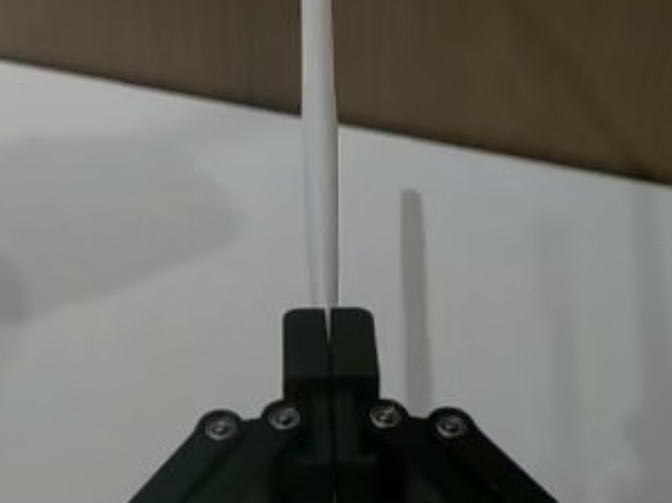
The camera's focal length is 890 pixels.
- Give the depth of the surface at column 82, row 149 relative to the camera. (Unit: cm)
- 40.1 centimeters
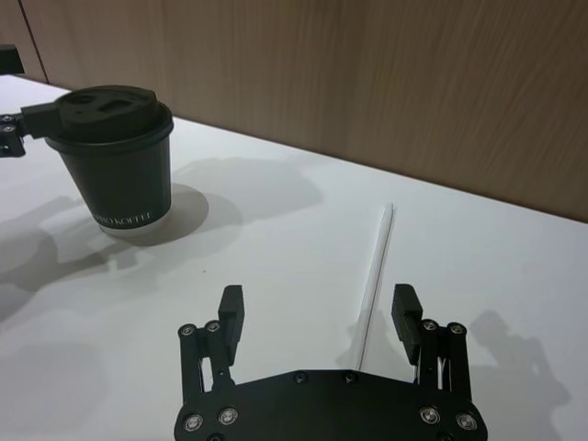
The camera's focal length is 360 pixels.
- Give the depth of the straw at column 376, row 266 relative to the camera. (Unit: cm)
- 30.8 centimeters
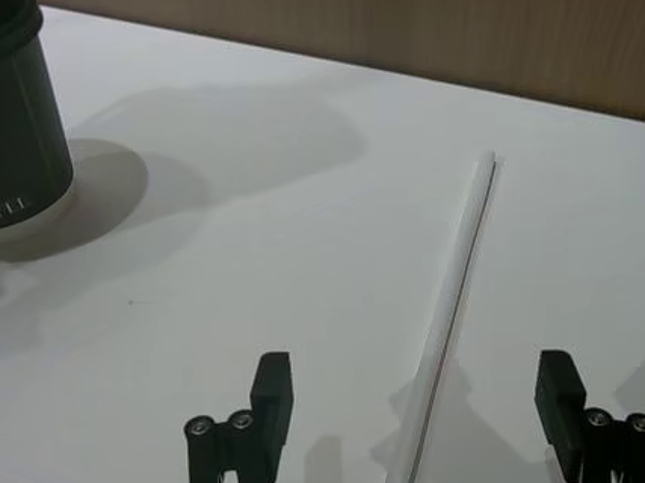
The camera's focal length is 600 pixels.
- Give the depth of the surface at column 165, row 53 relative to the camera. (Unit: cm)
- 42.8 centimeters
